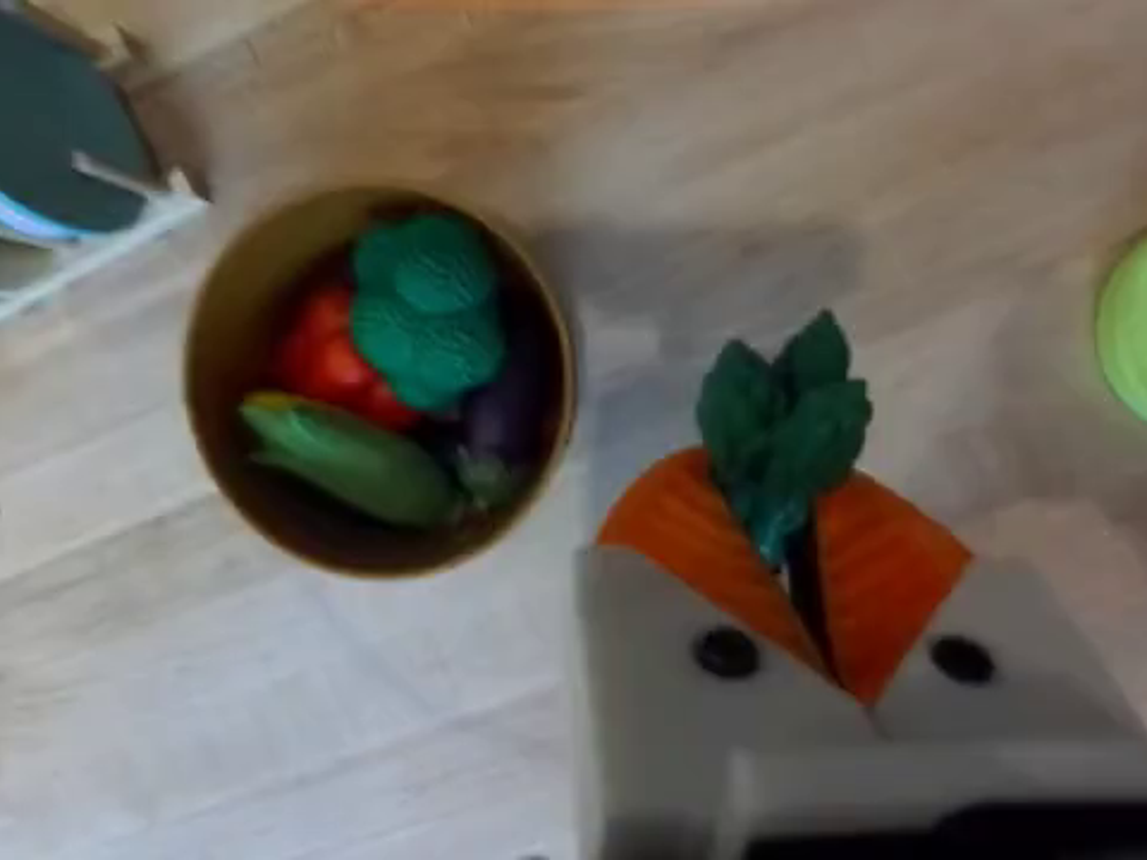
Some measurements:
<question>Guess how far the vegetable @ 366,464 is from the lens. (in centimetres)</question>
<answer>Looks like 32.8 centimetres.</answer>
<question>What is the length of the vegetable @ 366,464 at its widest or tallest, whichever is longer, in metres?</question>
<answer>That's around 0.090 metres.</answer>
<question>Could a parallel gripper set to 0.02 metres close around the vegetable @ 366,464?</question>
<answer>no</answer>
